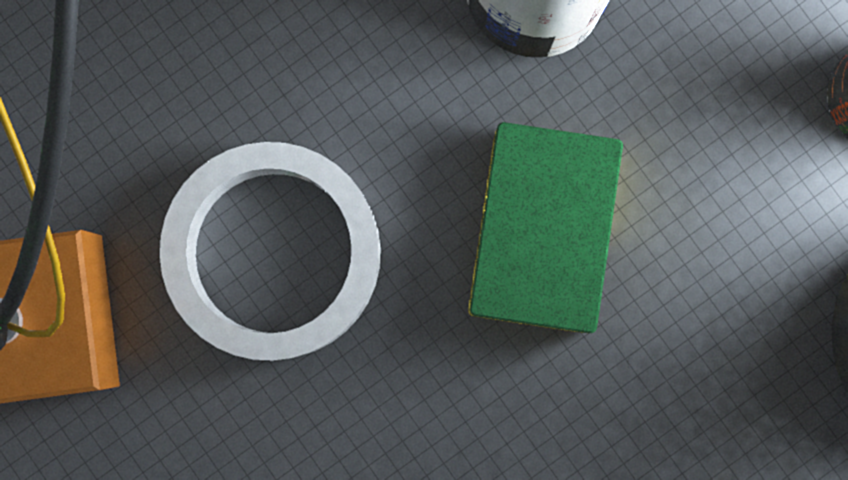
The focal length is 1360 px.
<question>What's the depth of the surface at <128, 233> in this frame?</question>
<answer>65.0 cm</answer>
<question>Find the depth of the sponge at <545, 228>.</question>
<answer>61.8 cm</answer>
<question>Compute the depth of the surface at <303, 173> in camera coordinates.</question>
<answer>62.7 cm</answer>
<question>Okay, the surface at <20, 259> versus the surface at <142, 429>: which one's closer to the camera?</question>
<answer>The surface at <20, 259></answer>
